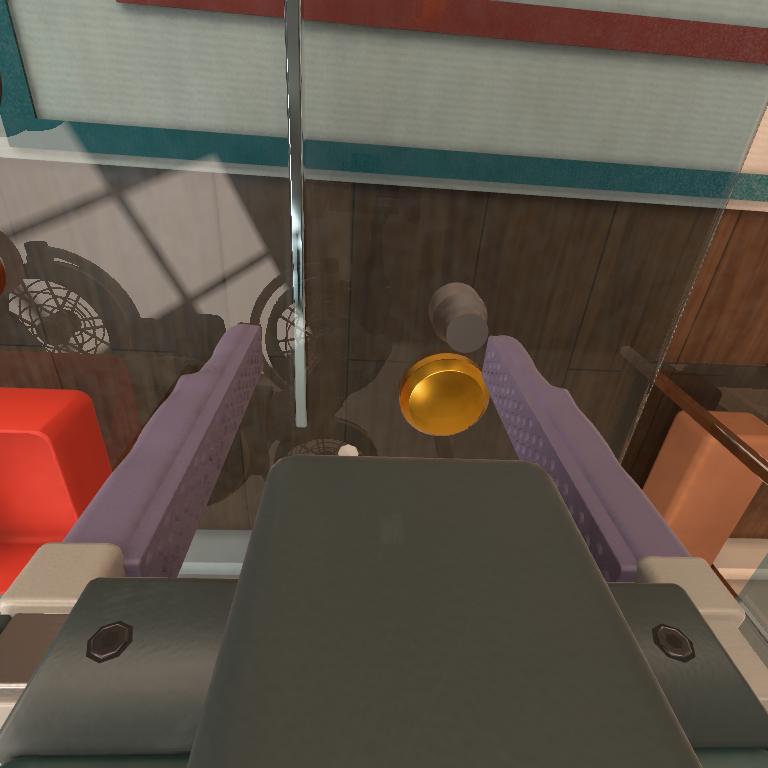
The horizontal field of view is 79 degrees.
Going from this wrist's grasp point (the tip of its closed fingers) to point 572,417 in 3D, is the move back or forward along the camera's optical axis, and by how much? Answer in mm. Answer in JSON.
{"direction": "back", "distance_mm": 48}

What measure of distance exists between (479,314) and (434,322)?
0.032m

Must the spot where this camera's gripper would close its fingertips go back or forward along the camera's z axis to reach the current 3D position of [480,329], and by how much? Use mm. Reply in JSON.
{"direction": "forward", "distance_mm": 113}

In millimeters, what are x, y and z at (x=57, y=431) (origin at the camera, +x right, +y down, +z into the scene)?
(-214, 31, 303)

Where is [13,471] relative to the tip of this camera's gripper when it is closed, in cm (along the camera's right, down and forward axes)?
(-29.3, 8.2, 20.2)

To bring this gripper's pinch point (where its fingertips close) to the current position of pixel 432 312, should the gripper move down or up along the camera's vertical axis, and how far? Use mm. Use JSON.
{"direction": "up", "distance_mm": 35}

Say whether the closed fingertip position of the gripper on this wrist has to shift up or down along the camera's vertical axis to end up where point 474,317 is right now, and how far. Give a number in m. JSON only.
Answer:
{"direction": "up", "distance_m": 0.028}

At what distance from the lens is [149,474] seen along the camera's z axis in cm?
9.1

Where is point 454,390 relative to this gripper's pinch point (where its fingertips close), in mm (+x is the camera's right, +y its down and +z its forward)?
(54, 17, 163)

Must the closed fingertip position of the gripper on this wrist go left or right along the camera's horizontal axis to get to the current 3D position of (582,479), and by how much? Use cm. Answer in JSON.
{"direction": "right", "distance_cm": 4.6}

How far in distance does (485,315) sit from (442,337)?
0.030 m

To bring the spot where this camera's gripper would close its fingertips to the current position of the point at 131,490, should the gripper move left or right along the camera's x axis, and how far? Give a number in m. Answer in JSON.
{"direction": "left", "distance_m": 0.044}

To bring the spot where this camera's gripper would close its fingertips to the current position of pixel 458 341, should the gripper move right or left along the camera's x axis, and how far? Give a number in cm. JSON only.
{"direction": "right", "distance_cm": 4.9}

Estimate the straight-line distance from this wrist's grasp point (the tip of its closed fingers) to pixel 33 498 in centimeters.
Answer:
37.6

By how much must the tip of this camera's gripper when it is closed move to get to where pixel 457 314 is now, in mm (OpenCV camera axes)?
(48, -30, 111)

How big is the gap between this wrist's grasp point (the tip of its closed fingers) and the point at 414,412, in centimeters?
17.9

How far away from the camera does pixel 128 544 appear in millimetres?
78

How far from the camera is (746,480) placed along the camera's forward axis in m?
1.097

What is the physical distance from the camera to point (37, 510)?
39.1 cm

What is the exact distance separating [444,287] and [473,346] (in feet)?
0.163
